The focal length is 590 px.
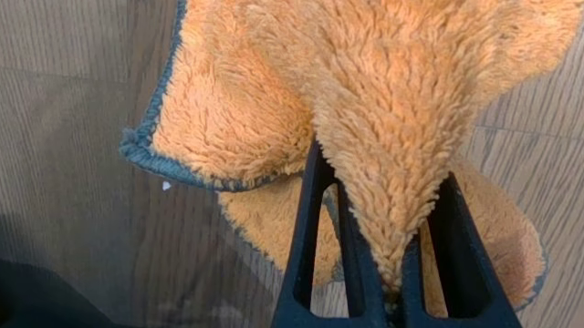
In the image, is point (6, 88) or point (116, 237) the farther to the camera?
point (116, 237)

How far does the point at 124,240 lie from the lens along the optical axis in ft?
1.70

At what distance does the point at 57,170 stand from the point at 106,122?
0.06 meters

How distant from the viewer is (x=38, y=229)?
522 mm

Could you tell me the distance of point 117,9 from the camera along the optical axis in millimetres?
440

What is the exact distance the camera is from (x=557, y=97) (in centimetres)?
43.6

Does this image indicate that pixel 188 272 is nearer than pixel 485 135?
No

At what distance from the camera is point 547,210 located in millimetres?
471

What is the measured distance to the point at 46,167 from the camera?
19.59 inches

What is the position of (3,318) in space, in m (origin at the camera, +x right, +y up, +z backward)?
(-0.270, -0.144, -0.562)

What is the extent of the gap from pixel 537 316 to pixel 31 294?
1.501 feet

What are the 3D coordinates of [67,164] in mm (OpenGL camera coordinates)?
(-185, 0, -495)

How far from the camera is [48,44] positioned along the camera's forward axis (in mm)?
456

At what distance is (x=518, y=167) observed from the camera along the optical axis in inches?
18.14

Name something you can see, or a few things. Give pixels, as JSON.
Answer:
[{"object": "cloth", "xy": [379, 6]}]

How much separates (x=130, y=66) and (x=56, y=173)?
118 millimetres

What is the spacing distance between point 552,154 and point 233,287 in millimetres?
294
